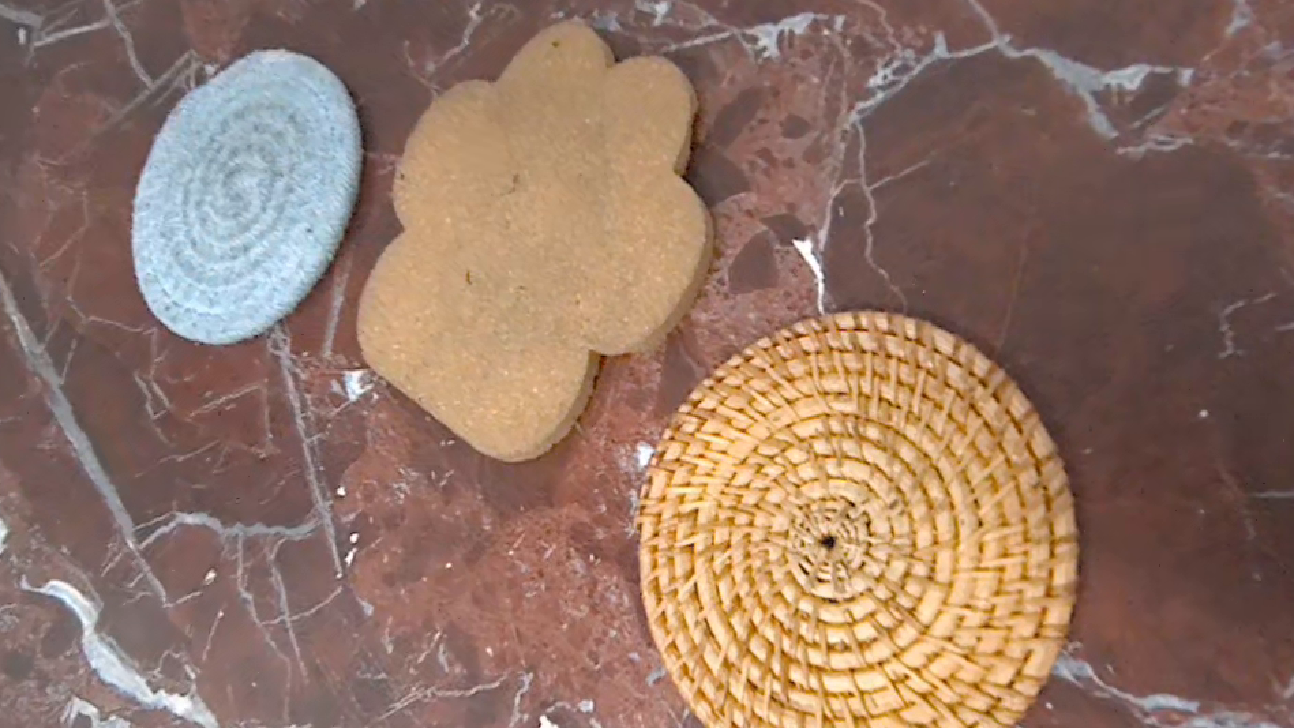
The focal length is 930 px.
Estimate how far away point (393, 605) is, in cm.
27.7
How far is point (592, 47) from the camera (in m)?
0.28
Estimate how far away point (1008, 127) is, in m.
0.23
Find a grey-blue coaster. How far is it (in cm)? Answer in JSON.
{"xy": [246, 217], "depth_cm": 33.0}
